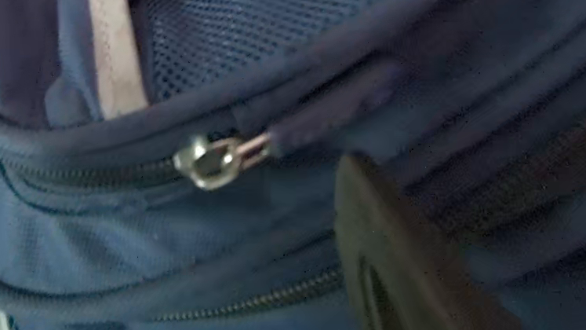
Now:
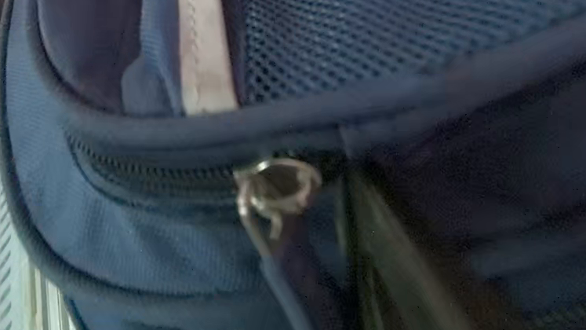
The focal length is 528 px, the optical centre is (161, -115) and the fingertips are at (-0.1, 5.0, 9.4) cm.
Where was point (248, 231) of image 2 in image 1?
[169, 214]
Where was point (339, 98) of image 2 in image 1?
[228, 83]
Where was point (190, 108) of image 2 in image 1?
[107, 114]
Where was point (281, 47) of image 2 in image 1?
[182, 49]
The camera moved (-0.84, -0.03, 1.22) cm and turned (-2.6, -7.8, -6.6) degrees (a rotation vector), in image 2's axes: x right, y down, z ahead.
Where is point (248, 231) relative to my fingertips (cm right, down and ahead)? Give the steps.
Match in image 1: (169, 214)
Lens distortion: small
With the camera's turn undone = (169, 214) rotated by (2.6, 7.8, 6.6) degrees = (204, 186)
Shift in y = 186 − 231 = -45 px
Pixels from centre = 186 − (-115) = 301 px
Depth = (focal length × move down − pixels from centre × move ahead) / shift = (528 × (-0.03) − 301 × 1.22) / (-45) = (-15.84 − 367.22) / (-45) = -383.06 / (-45) = 8.5 cm
Right of the camera ≈ 1.4 cm
Down from the camera ≈ 5.2 cm
From the fingertips = (right, down, depth) − fingertips = (1.4, 5.2, 8.5) − (-0.1, 5.0, 9.4) = (1.5, 0.2, -0.9) cm
Is that point where the fingertips would close? yes
